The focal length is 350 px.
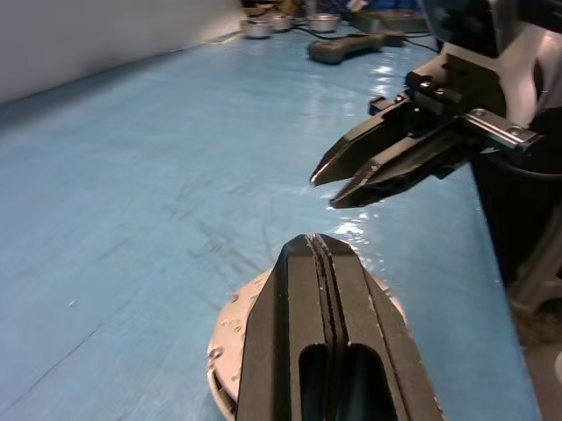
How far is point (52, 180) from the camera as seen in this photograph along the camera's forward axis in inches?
13.81

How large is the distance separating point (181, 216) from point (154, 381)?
0.150 m

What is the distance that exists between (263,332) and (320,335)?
0.011 m

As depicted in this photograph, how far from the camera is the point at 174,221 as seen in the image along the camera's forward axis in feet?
0.981

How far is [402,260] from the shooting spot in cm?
26.3

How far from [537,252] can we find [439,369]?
1.091 meters

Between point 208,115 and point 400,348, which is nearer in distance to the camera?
point 400,348

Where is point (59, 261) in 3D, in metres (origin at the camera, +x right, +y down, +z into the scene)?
(-0.169, 0.037, 0.258)

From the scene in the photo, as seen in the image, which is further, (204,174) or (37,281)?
(204,174)

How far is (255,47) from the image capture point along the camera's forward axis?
0.836 meters

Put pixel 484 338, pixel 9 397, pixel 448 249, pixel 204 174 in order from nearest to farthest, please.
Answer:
pixel 9 397
pixel 484 338
pixel 448 249
pixel 204 174

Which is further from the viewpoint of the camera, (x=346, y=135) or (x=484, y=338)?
(x=484, y=338)

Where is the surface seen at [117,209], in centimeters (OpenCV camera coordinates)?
(-15.0, -0.3, 31.2)

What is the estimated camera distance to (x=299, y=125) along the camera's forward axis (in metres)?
0.464

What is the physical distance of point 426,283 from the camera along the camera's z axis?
0.799ft

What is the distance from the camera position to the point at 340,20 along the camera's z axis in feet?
3.433

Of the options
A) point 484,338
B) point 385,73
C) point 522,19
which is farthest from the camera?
point 385,73

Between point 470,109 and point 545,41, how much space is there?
53mm

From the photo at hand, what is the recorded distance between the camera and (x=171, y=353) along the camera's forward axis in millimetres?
200

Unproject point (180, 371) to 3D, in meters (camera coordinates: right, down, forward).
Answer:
(-0.057, 0.088, 0.191)

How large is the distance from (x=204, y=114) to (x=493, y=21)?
39.9cm

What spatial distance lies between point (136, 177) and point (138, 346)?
203 mm

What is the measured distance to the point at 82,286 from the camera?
0.785 ft
